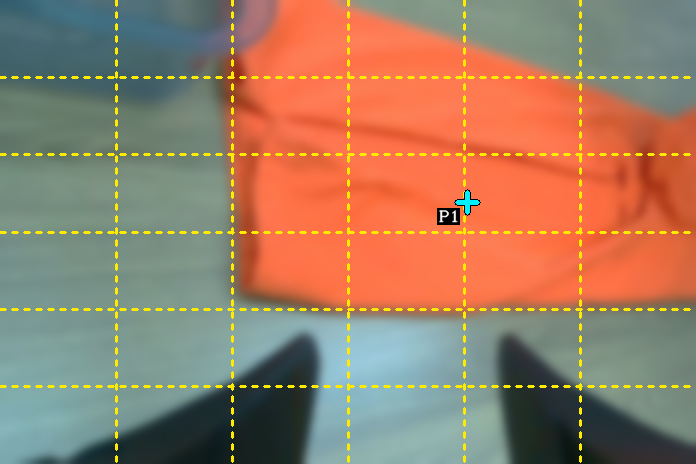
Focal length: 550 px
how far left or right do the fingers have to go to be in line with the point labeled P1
3.5 centimetres right
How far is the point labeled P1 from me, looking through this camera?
About 39.9 centimetres
